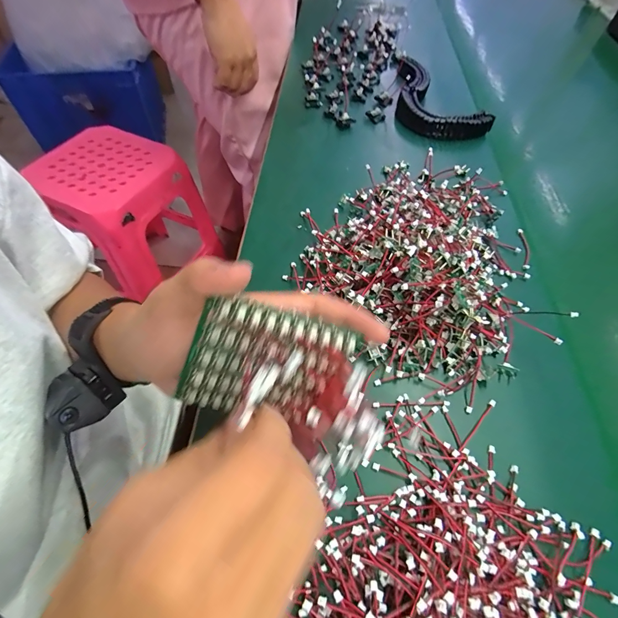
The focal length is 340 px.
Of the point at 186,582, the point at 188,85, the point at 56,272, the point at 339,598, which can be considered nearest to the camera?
the point at 186,582

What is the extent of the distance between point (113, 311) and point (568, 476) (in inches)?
14.43

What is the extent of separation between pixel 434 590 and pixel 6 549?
280 mm

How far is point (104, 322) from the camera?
9.53 inches

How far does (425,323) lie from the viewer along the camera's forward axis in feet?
0.922

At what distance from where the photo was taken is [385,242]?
0.932 ft

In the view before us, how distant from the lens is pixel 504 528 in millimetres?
213

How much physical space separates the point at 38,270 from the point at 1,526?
0.180m

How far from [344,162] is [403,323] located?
0.848ft

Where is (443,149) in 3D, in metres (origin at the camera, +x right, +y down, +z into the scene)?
(0.182, -0.216, 0.456)

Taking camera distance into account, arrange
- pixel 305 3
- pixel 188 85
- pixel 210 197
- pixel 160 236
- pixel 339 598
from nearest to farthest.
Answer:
pixel 339 598, pixel 188 85, pixel 305 3, pixel 210 197, pixel 160 236

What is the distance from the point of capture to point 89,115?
1373mm

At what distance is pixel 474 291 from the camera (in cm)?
27.7

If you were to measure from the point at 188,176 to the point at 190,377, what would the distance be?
0.853 meters

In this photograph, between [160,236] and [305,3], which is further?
[160,236]

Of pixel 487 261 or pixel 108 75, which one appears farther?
pixel 108 75

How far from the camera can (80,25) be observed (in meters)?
1.190

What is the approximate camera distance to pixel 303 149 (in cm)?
47.1

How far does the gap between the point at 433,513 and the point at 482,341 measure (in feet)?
0.464

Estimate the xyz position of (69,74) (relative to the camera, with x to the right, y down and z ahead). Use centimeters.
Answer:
(-92.9, -90.9, 130.8)

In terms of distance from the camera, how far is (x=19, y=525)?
0.237 metres

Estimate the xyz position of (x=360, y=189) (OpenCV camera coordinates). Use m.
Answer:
(0.059, -0.137, 0.386)

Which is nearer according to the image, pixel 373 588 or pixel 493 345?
pixel 373 588
